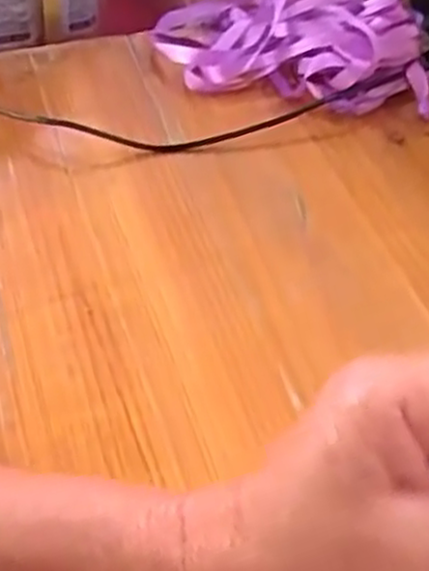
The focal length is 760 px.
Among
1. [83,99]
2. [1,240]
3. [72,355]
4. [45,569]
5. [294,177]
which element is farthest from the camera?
[83,99]

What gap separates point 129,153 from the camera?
42.9 cm

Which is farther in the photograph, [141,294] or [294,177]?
[294,177]

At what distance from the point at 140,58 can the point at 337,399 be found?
340mm

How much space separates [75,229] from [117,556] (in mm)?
199

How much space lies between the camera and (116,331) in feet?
1.17

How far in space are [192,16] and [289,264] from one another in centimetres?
22.5

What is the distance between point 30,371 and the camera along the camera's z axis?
13.35 inches

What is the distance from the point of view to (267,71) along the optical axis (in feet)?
1.59

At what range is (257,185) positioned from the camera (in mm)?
419

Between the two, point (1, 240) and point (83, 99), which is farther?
point (83, 99)

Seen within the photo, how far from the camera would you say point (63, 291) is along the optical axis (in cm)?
36.5

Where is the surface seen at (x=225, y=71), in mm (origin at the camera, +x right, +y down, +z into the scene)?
(7, -134, 470)

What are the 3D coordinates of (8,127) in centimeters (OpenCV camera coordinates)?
(-11.9, -9.1, 43.1)

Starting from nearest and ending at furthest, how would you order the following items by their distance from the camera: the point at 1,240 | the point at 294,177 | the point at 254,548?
the point at 254,548, the point at 1,240, the point at 294,177

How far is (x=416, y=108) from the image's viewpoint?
0.48 m

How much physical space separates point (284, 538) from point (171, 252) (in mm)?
196

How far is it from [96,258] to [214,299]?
0.206 ft

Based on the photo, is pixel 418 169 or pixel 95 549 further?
pixel 418 169

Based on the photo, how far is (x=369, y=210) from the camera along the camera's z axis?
417mm

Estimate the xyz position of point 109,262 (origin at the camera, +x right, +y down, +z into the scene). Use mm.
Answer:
(-52, -12, 377)

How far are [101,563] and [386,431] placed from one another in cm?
9.2

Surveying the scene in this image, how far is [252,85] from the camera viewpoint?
483mm
